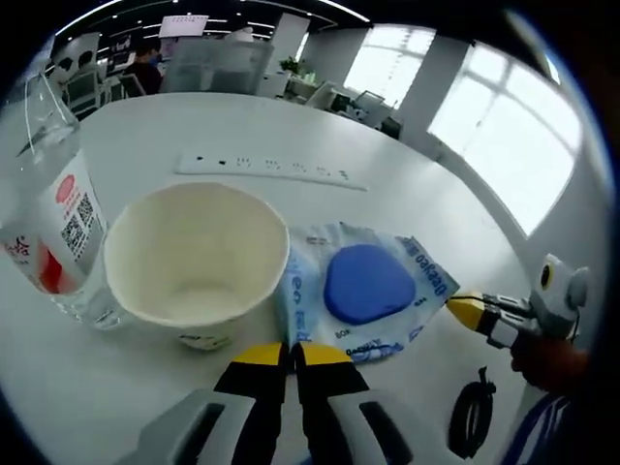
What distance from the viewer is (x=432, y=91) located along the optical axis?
1.580m

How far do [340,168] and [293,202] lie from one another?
13.0 centimetres

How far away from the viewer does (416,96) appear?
1.813 meters

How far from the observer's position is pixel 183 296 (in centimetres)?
12.9

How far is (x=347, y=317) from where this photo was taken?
0.143 m

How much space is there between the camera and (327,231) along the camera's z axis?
0.657 ft

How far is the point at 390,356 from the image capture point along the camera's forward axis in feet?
0.469

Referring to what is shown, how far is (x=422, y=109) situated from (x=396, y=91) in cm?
64.9

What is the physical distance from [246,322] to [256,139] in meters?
0.288

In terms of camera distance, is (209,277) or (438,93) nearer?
(209,277)

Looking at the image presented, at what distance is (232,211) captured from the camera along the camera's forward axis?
0.355ft

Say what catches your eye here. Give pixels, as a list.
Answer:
- paper cup [197,257]

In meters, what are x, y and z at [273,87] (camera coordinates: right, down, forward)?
(-0.384, -2.096, 2.140)

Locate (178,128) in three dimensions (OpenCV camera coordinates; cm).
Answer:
(-23.0, -21.6, 28.6)

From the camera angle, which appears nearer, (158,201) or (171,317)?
(158,201)

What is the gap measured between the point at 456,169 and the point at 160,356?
8.104 feet

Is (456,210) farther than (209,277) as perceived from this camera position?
Yes

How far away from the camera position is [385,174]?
343mm
